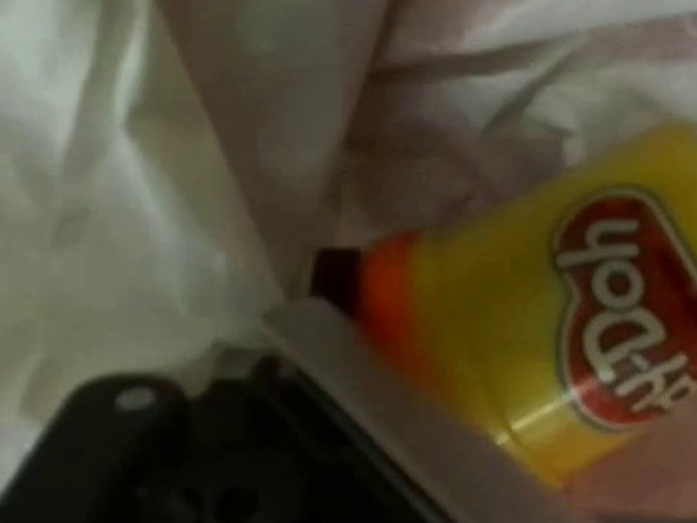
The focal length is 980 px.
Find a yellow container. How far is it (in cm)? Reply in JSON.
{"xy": [575, 309], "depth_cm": 13.8}
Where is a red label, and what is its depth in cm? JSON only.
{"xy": [652, 353], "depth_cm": 13.6}
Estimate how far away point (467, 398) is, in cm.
13.9
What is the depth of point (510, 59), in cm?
15.4
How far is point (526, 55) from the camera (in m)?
0.154
